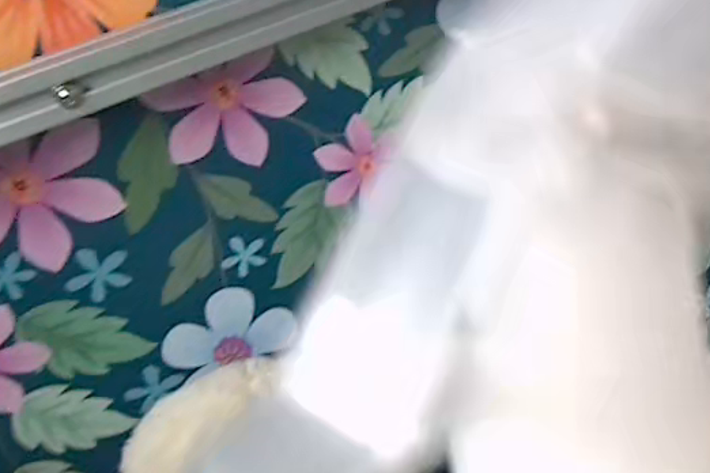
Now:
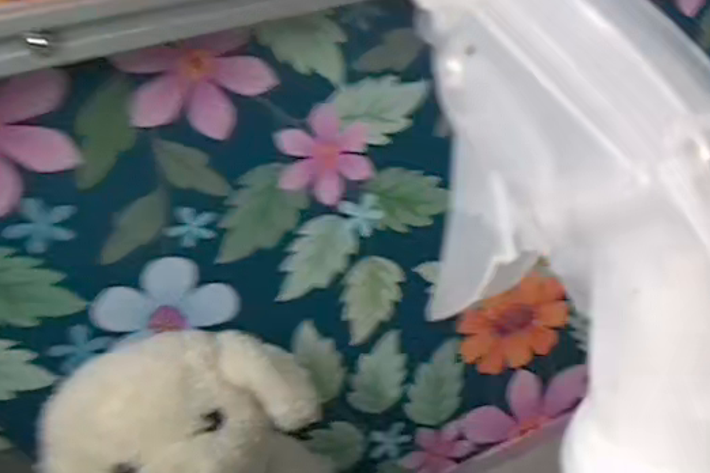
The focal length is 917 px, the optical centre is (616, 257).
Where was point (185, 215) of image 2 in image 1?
[237, 245]
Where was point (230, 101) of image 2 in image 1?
[263, 125]
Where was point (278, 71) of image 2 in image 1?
[306, 88]
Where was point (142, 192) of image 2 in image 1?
[191, 228]
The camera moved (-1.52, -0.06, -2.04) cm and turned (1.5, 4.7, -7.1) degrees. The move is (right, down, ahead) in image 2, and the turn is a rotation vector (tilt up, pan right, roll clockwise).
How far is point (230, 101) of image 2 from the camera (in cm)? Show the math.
In image 1: (263, 125)
Lens distortion: small, but non-square pixels can throw off triangulation
Depth ~ 58.6 cm
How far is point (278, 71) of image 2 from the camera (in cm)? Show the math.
In image 1: (306, 88)
Lens distortion: small, but non-square pixels can throw off triangulation
Depth ~ 59.4 cm
